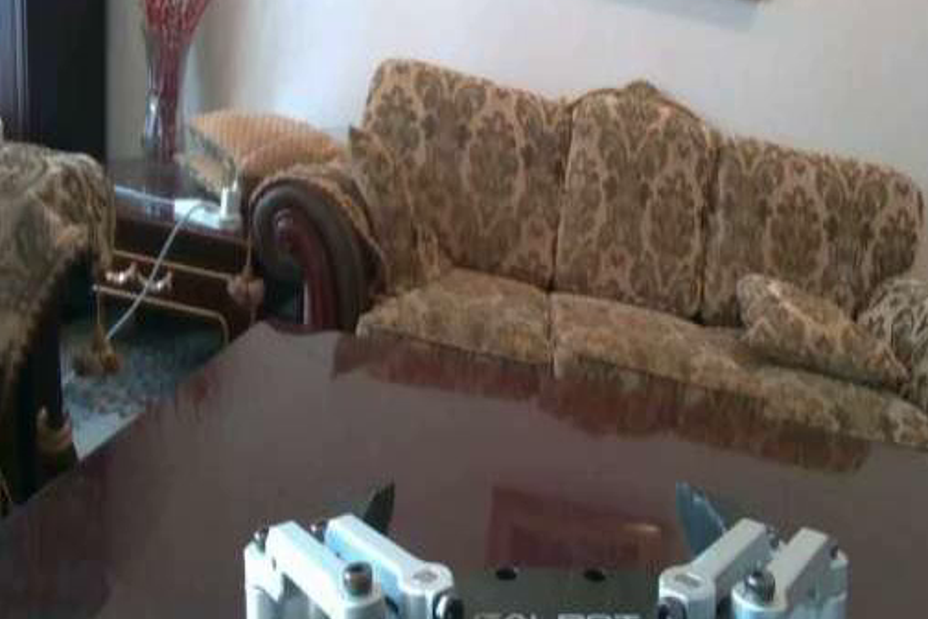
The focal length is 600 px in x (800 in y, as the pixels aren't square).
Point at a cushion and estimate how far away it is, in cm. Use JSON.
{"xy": [639, 174], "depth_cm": 216.0}
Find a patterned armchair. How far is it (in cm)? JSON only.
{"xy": [579, 238], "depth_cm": 216.5}
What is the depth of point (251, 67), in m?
2.465
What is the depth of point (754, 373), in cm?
173.9
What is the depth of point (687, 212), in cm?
216.3
